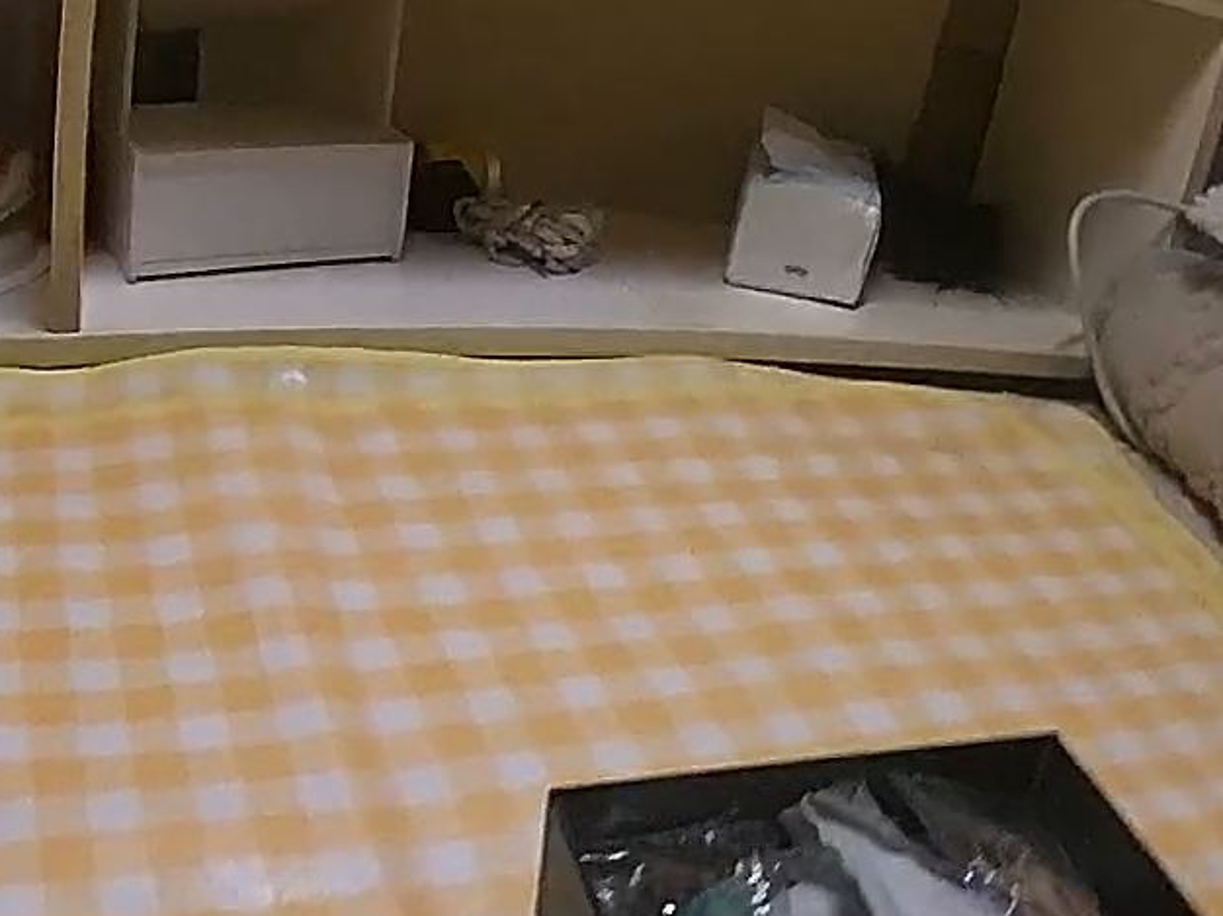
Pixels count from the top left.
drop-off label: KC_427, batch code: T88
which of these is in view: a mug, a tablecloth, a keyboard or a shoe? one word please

tablecloth

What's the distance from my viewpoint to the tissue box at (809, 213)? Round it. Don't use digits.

thirty-six inches

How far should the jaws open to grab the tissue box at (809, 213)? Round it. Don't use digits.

four inches

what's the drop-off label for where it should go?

it's KC_427

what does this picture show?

a checked cloth on a table with an open box of wrapped items in front and a shelf with a few things on it behind.

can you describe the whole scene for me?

a table or desk is covered with a yellow-orange and white checked cloth, and an open dark-lined box with shiny plastic-wrapped stuff sits at the front. behind it is a pale shelf holding a closed white box, a bundled cord and a small white packet with tissue sticking out. a white cable and something greyish and soft-looking are at the right edge.

